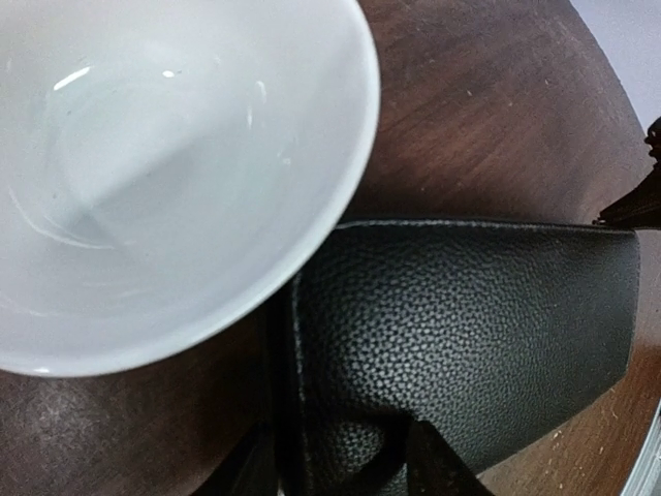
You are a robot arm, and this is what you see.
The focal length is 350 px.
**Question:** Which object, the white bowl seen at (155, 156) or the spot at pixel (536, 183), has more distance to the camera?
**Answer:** the spot at pixel (536, 183)

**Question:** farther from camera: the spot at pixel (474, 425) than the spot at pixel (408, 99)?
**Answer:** nope

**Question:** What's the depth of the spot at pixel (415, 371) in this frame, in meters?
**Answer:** 0.094 m

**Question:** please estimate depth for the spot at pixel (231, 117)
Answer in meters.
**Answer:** 0.100 m

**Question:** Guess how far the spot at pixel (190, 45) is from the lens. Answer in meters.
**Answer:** 0.092 m

